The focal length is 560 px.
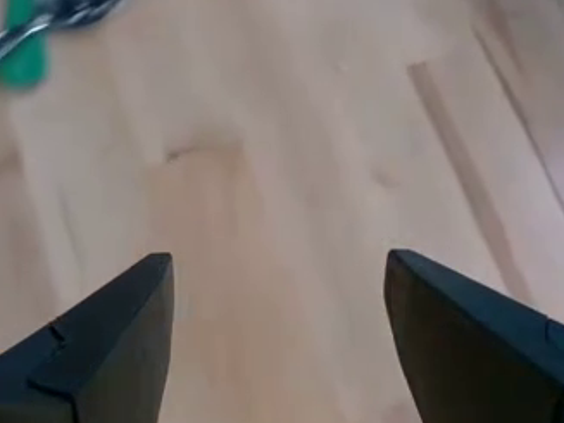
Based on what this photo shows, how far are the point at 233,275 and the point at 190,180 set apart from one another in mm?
43

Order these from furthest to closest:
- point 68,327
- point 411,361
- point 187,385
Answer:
point 187,385 → point 411,361 → point 68,327

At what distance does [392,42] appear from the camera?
0.270 meters

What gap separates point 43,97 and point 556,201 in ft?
0.766

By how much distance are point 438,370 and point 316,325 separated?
144 mm

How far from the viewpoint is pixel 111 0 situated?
238 mm

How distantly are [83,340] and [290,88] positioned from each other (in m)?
0.199

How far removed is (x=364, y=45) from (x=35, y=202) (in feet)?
0.538

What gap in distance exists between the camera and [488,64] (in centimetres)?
27.9

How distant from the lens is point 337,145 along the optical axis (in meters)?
0.251

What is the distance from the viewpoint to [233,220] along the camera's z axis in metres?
0.233

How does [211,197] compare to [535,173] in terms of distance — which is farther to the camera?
[535,173]

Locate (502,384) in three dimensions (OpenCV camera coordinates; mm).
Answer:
(27, 21, 72)

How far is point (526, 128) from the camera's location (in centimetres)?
27.5

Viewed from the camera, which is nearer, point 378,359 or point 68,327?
point 68,327

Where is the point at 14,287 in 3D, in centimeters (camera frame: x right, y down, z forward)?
(-10.2, 2.9, 20.8)

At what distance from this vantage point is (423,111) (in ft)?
0.868

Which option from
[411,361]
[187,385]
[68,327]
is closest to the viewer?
[68,327]

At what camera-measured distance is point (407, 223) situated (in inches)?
9.81

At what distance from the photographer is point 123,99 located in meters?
0.235

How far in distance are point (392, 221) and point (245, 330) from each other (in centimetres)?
7.9

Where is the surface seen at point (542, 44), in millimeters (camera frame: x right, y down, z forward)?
(131, -85, 289)

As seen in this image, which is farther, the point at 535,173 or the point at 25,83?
the point at 535,173
